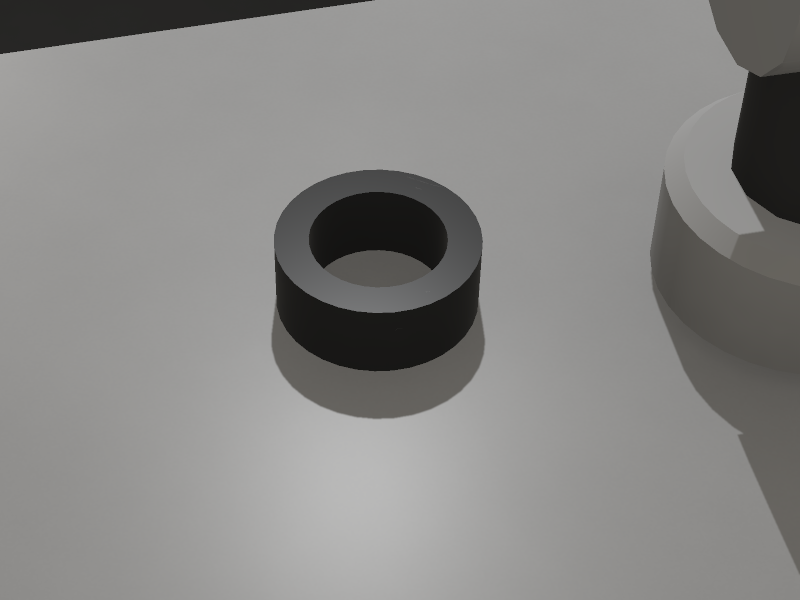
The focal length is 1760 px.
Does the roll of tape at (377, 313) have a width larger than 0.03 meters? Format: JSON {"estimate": true}
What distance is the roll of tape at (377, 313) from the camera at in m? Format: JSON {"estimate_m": 0.386}
